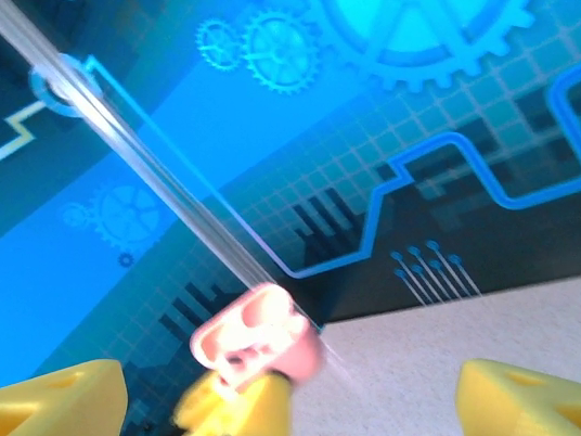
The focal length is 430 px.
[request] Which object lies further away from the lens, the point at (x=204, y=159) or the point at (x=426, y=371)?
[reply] the point at (x=204, y=159)
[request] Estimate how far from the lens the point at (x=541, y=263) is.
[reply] 64 centimeters
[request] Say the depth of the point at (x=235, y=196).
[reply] 86 centimeters
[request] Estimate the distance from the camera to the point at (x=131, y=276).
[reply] 81 centimeters
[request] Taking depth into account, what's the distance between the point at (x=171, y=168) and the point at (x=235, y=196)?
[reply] 16 centimeters
